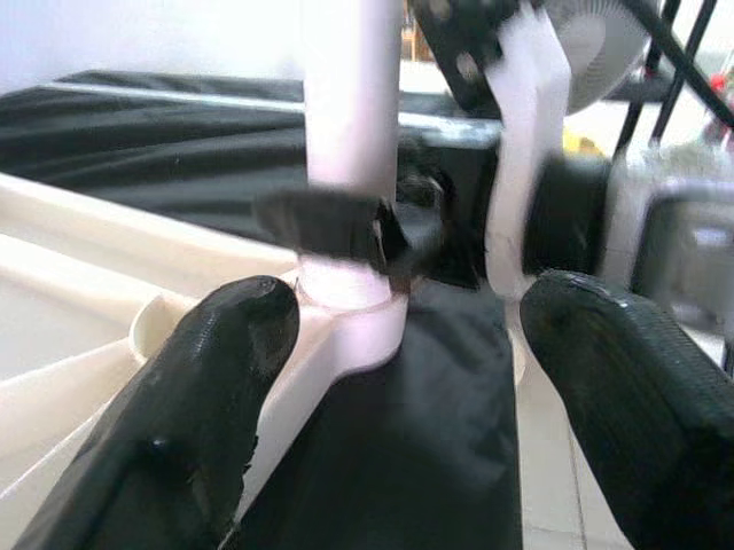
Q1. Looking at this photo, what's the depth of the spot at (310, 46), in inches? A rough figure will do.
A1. approx. 7 inches

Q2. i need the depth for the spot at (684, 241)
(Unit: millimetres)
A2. approx. 113 millimetres

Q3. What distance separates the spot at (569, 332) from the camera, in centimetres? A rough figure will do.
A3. approx. 8 centimetres

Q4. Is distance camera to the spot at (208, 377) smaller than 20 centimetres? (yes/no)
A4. yes

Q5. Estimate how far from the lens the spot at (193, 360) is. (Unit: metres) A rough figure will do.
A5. approx. 0.07 metres

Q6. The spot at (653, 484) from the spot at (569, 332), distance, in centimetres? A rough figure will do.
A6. approx. 3 centimetres

